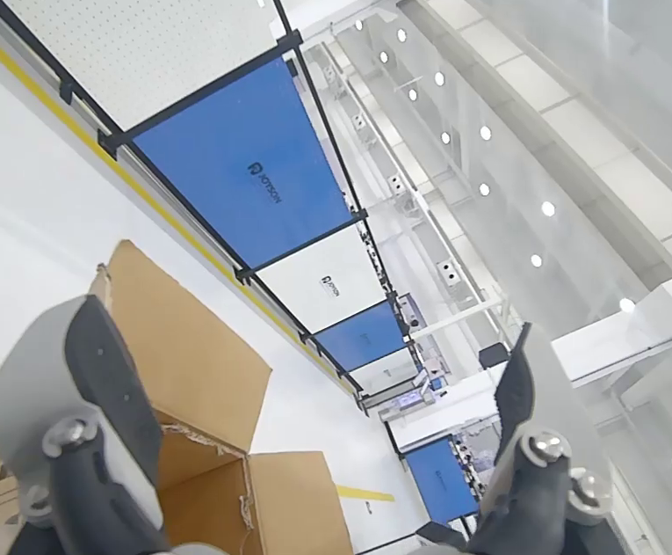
Estimate how far from the lens the box at (209, 353) is.
Answer:
approx. 0.46 m
Can you see whether point (186, 447) or point (659, 452) is farther from the camera?
Answer:
point (659, 452)
Identify whichever of point (230, 15) and point (271, 257) lies farther from the camera.
Answer:
point (271, 257)
Would point (372, 458) be farther from the viewpoint than point (617, 222)? True or false?
Answer:
false
How far away from the viewer does point (638, 330) sit?
Answer:
approx. 5.98 m
